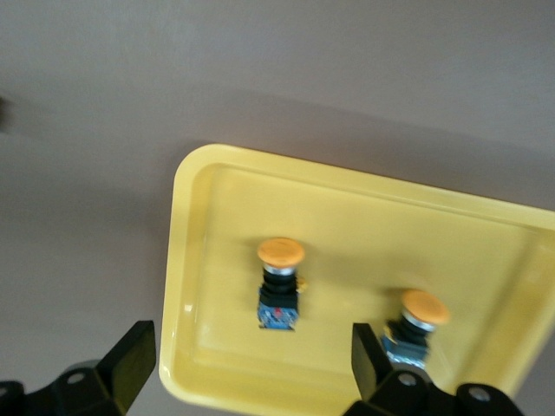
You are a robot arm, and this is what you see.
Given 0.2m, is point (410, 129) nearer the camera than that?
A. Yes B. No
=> B.
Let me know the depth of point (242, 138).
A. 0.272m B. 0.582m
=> A.
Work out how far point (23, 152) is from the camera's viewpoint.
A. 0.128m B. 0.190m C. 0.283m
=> C.
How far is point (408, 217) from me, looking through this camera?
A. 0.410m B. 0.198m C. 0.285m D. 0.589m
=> C.
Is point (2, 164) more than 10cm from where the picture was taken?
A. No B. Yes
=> B.
